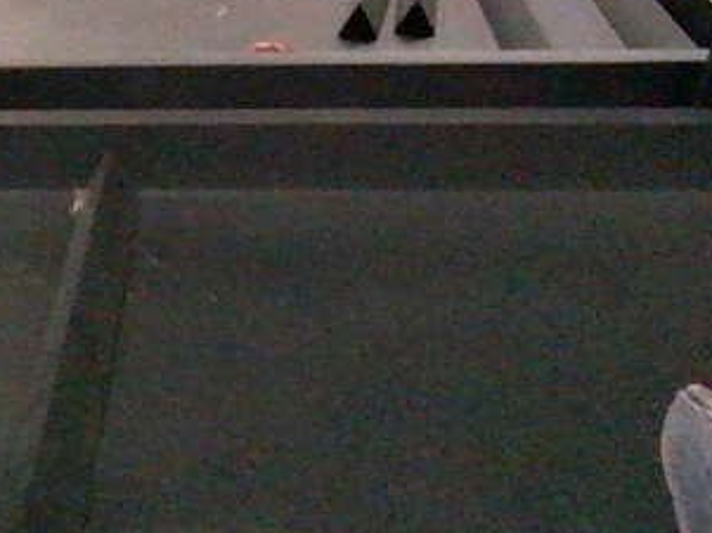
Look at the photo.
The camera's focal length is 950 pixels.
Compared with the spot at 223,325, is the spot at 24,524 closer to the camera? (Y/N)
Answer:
Y
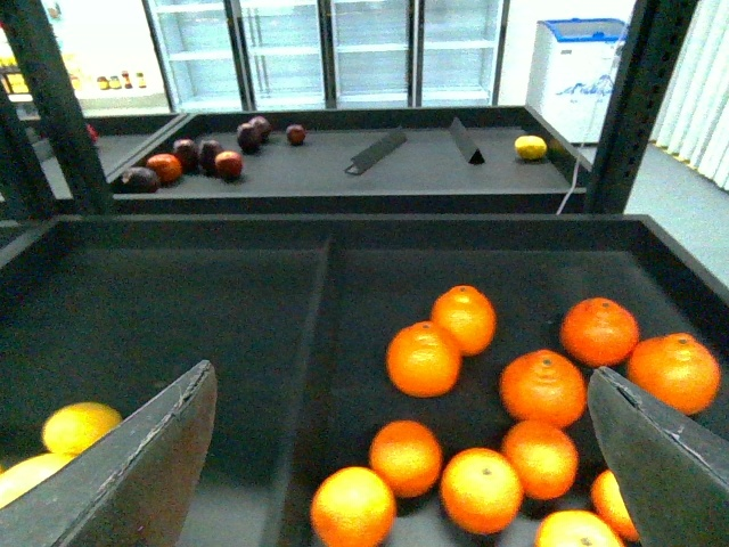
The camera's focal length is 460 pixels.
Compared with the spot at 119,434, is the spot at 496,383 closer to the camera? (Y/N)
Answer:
N
